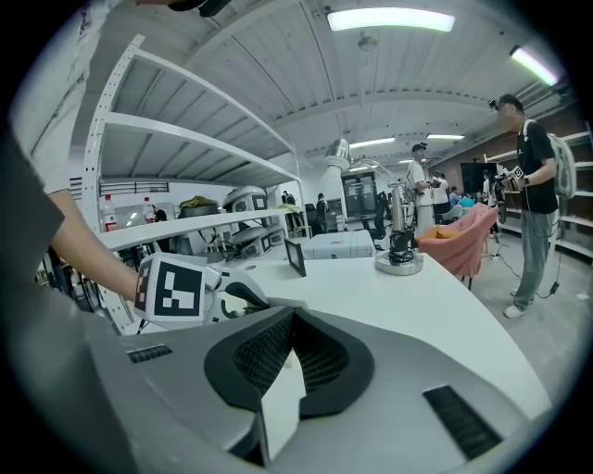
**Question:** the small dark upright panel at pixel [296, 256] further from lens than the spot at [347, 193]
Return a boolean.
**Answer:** false

